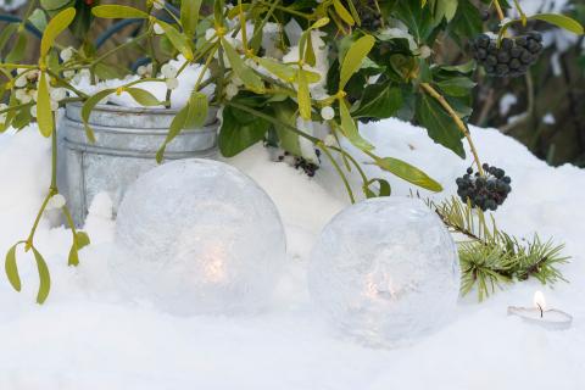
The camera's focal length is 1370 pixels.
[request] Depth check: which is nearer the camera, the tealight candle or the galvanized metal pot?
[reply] The tealight candle
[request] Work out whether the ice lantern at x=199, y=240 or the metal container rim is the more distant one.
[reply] The metal container rim
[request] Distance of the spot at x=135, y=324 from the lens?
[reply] 850 mm
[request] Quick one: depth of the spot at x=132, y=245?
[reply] 874 mm
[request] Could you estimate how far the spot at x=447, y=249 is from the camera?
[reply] 851 mm
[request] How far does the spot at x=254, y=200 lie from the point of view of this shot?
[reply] 880 mm
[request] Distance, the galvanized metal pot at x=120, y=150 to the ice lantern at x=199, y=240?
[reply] 173 mm
